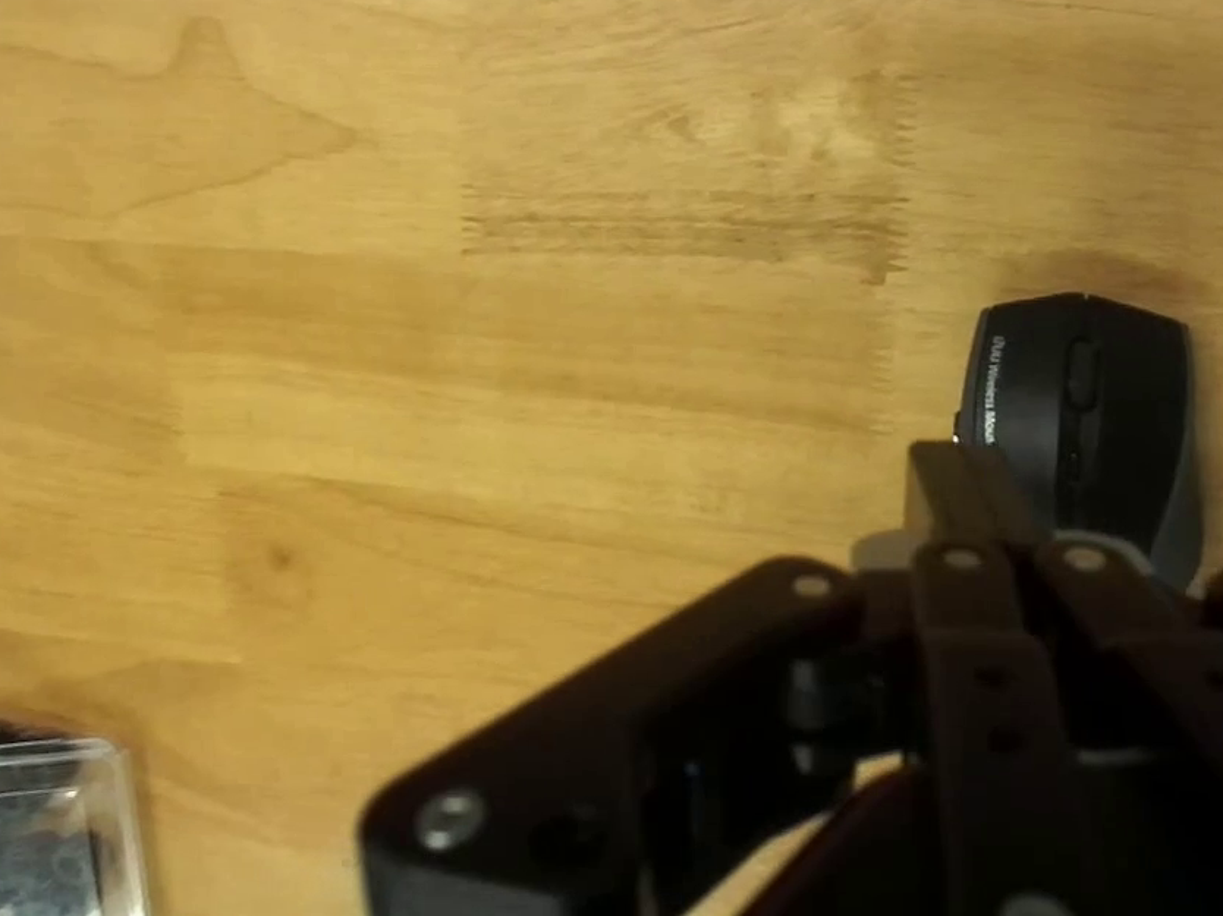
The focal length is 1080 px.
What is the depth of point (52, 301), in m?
0.377
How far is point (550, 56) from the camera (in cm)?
31.2
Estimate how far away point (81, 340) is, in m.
0.378
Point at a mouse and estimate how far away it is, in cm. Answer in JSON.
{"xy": [1141, 374], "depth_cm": 27.4}
